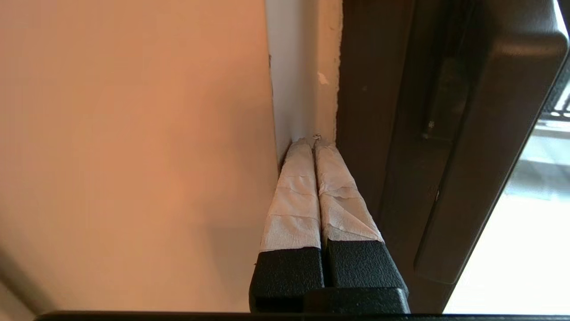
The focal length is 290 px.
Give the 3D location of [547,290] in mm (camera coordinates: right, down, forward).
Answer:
(1002, 474, 1093)

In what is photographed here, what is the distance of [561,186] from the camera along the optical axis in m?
1.505

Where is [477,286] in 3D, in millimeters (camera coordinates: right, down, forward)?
(755, 474, 1125)

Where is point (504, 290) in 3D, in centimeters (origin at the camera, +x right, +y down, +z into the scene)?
(84.5, 48.0, 110.3)

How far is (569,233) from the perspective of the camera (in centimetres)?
128.9

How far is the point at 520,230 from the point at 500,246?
0.158 m

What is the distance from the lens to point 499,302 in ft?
3.501

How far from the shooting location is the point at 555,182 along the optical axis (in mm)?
1528

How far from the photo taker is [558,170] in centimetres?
157.2

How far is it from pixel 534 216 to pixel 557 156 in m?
0.447

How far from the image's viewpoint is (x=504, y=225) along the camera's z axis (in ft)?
4.428

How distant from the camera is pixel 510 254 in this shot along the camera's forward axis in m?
1.227

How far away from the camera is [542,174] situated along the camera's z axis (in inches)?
62.01

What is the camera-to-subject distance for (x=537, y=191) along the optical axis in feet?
4.894
